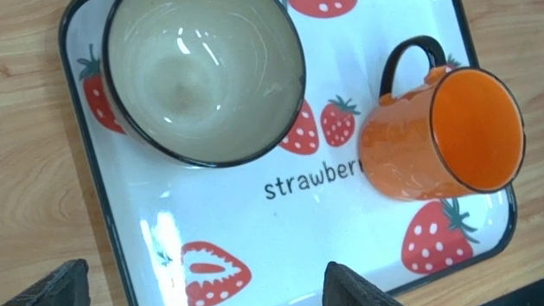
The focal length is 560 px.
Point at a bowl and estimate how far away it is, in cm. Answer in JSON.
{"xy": [202, 53], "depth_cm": 38.8}
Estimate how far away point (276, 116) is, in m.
0.36
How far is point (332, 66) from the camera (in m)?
0.45
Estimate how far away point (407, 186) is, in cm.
41.8
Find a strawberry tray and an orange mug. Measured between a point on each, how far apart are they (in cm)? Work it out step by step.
Strawberry tray: at (229, 237), depth ~ 40.1 cm
Orange mug: at (425, 137), depth ~ 37.6 cm
Difference across the image ~ 14.7 cm
Depth difference = 40.1 - 37.6 = 2.5 cm
Straight-line distance = sqrt(difference across the image**2 + depth difference**2) = sqrt(14.7**2 + 2.5**2) = 14.9 cm
